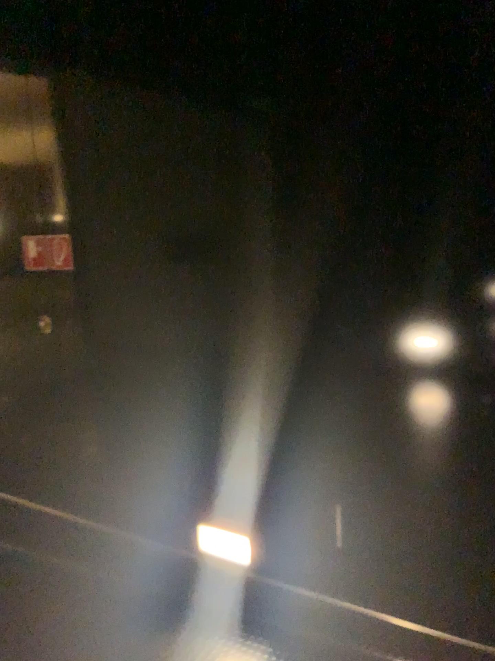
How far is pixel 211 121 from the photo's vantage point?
1.98 meters

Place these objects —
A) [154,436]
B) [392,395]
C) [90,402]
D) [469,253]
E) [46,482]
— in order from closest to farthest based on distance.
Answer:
1. [469,253]
2. [392,395]
3. [154,436]
4. [90,402]
5. [46,482]

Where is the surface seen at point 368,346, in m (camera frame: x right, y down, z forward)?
(0.40, 0.07, 1.82)

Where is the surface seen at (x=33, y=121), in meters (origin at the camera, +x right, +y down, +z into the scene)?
(-0.97, -0.92, 2.52)

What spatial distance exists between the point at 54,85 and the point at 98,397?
136 centimetres

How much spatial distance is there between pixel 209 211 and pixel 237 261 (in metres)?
0.21

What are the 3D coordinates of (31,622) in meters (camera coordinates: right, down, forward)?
(-0.93, 1.29, 2.40)

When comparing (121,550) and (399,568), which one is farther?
(121,550)

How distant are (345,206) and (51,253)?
1430mm

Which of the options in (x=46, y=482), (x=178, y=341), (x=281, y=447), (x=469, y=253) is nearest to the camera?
(x=469, y=253)

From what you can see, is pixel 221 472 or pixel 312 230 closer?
pixel 312 230

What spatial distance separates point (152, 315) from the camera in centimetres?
230

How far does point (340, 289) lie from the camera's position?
1850 mm

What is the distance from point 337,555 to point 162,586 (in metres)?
0.90

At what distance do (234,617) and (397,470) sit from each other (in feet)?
3.34

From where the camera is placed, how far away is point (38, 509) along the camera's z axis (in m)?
2.87

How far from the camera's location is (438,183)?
164cm

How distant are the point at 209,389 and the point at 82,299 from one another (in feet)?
2.50

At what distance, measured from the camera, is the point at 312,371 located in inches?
77.2

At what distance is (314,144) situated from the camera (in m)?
1.81

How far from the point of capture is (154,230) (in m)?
2.21

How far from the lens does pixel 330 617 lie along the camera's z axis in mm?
2100

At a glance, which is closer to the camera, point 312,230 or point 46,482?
point 312,230
